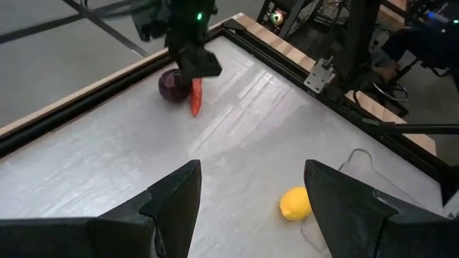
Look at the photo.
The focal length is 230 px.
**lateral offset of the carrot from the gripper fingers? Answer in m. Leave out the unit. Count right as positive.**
-0.085

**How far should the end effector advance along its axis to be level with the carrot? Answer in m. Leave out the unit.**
0.392

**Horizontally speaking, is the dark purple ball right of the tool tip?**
no

